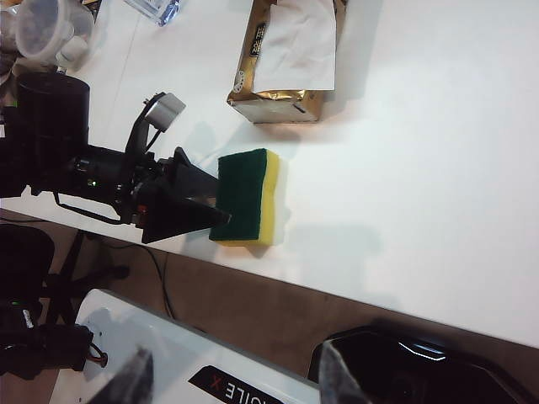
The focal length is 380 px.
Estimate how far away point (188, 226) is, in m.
0.39
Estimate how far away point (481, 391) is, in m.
0.84
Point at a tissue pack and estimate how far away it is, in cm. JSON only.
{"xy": [275, 105], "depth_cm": 40.8}
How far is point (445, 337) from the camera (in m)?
0.98
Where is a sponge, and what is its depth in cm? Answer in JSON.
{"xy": [248, 174], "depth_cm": 42.6}
